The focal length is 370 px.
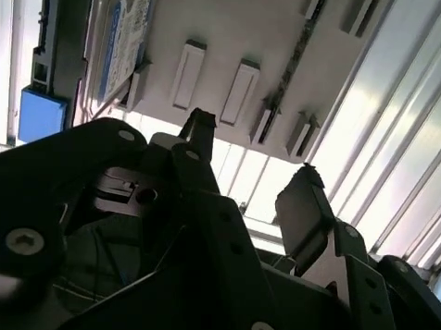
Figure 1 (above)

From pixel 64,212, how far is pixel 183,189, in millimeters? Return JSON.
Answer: {"result_mm": 29}
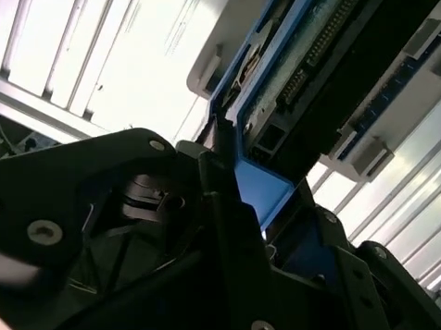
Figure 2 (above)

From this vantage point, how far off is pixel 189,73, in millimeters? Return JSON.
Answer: {"result_mm": 332}
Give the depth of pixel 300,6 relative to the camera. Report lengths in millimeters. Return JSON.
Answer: {"result_mm": 128}
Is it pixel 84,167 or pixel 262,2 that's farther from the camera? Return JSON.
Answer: {"result": "pixel 262,2"}
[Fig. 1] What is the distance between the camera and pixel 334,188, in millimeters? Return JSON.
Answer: {"result_mm": 373}
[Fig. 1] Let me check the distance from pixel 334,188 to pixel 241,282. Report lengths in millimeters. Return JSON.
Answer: {"result_mm": 322}
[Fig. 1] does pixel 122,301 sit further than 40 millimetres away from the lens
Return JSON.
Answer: {"result": true}
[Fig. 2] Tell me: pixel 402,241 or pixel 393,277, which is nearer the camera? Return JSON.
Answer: {"result": "pixel 393,277"}
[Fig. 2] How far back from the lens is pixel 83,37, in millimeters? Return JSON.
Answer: {"result_mm": 324}
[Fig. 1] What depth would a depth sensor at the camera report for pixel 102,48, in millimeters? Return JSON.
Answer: {"result_mm": 184}
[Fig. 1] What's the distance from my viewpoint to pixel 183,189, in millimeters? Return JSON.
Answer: {"result_mm": 95}
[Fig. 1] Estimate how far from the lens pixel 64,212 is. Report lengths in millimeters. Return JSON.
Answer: {"result_mm": 80}
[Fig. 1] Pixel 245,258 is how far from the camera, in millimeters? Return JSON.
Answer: {"result_mm": 77}
